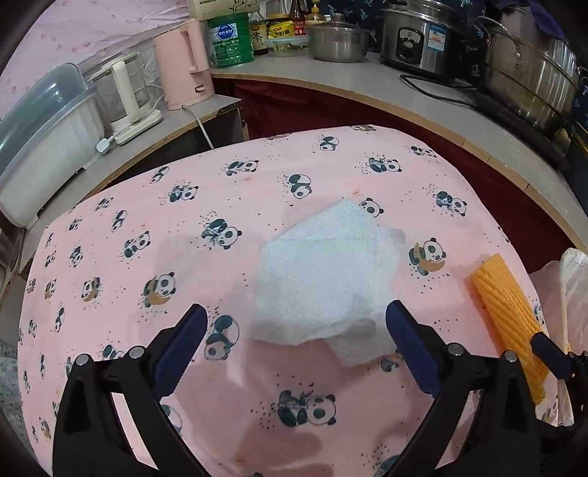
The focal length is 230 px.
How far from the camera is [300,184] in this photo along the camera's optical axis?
0.698ft

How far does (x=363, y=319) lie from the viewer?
13.2cm

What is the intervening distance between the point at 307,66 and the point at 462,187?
0.467 meters

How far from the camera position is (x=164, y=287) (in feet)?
0.521

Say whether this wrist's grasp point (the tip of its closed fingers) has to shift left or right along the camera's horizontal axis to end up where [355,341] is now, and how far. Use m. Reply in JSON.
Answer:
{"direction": "right", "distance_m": 0.037}

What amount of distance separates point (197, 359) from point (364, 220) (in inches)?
6.34

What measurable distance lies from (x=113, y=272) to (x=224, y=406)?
0.545 feet

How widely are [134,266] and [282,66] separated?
0.553 meters

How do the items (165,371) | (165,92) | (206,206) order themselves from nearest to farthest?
(165,371)
(206,206)
(165,92)

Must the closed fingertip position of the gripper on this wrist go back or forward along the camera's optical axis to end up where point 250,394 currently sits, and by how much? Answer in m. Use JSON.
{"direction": "back", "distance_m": 0.018}

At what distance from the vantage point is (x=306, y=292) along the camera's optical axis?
0.477 feet

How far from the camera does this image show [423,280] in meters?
0.147

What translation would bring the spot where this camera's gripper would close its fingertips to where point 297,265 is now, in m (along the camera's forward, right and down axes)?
(0.025, 0.002, -0.016)

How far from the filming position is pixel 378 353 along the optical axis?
12.1 centimetres

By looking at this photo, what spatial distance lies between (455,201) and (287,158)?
18.5 cm

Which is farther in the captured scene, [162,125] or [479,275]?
[162,125]

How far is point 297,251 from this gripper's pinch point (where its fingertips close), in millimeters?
39

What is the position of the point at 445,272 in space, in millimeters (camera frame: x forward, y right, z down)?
(147, 118, 27)

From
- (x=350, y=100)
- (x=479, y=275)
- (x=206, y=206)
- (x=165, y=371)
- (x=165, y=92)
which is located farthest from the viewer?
(x=165, y=92)

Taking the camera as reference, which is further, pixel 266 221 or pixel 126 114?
pixel 126 114

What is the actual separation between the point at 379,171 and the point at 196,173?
206 millimetres

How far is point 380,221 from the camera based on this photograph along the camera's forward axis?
0.181 metres

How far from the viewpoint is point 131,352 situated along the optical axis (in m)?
0.061

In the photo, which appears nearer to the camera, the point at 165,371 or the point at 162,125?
the point at 165,371

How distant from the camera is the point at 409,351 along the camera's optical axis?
0.078 m

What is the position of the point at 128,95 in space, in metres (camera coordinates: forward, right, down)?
(0.331, -0.380, -0.327)

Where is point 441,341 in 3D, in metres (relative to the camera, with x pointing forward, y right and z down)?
(0.069, 0.059, 0.041)
